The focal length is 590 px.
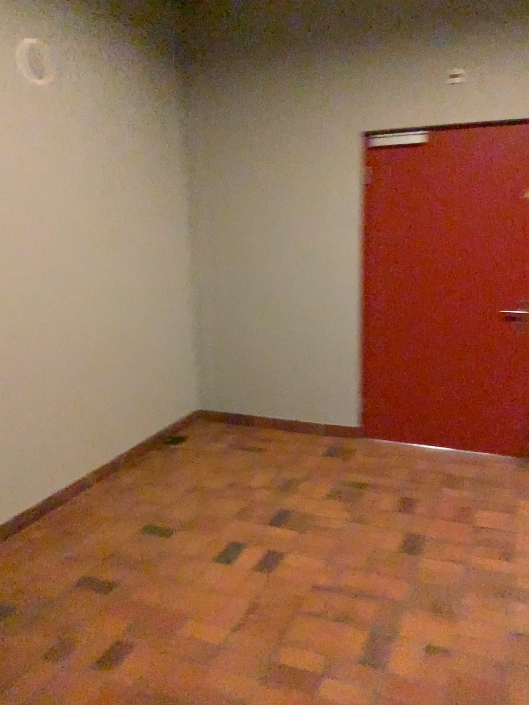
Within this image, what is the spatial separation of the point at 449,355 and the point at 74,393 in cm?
249

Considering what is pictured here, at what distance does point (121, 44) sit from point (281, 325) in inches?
84.9

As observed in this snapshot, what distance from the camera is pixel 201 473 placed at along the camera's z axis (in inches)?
150

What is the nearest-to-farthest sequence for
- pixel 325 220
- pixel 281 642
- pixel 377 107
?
pixel 281 642 → pixel 377 107 → pixel 325 220

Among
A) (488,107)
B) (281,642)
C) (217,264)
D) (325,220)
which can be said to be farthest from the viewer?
(217,264)

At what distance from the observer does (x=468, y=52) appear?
11.9 ft

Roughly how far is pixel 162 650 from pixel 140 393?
2.13m

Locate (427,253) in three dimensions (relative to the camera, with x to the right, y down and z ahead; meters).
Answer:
(1.11, -0.62, 3.98)

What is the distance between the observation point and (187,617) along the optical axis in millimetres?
2418

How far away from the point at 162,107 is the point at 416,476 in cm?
307

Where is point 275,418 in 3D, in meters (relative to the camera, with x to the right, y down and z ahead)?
(0.10, 0.59, 4.68)

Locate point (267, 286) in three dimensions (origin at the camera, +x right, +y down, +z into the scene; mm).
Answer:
(30, -444, 4469)

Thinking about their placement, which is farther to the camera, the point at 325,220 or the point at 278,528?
the point at 325,220

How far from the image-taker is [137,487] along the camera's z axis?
3.61 m

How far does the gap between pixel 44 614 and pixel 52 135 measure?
7.93 feet

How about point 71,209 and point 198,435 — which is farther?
point 198,435

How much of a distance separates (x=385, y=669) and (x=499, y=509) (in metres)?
1.51

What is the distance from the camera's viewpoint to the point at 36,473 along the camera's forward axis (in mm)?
3262

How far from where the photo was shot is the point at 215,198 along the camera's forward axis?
4438 millimetres

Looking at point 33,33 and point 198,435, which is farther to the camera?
point 198,435

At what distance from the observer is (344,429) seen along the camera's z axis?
4.47m

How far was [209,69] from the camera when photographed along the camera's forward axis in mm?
4203

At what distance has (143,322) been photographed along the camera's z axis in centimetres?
409
